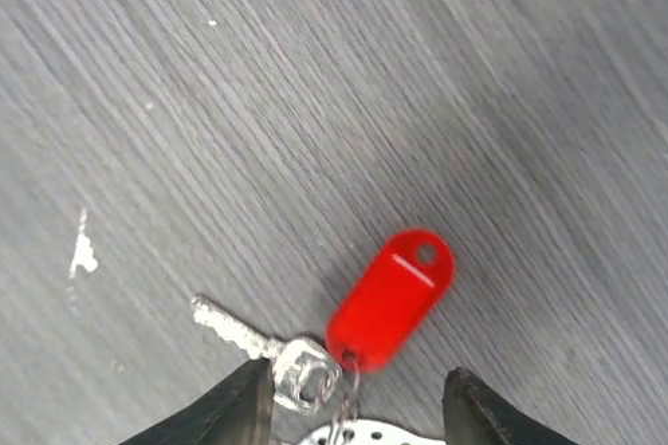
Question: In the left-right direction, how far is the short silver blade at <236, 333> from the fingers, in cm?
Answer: left by 3.8 centimeters

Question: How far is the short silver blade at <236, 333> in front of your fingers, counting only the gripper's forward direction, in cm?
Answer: roughly 3.0 centimeters

